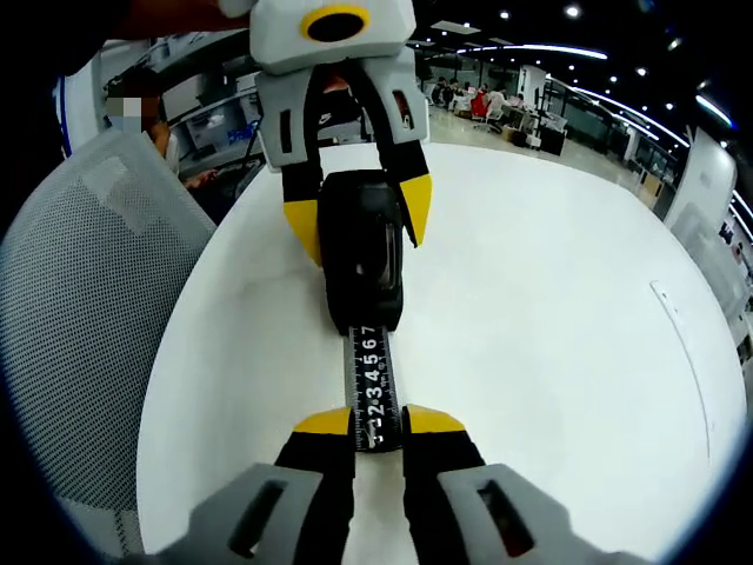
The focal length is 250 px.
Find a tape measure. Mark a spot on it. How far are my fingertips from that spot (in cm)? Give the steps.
Where the fingertips would meet: at (388, 404), depth ~ 12.5 cm
Tape measure: at (370, 377), depth ~ 12.8 cm
Ahead = object depth - fingertip depth = 12.8 - 12.5 = 0.3 cm
Right of the fingertips ~ -1.0 cm
Down from the fingertips ~ -1.6 cm
Straight-line distance = sqrt(ahead**2 + right**2 + down**2) = sqrt(0.3**2 + (-1.0)**2 + (-1.6)**2) = 1.9 cm
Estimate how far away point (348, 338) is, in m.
0.152
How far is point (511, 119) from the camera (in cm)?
346.1
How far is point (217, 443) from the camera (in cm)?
10.6
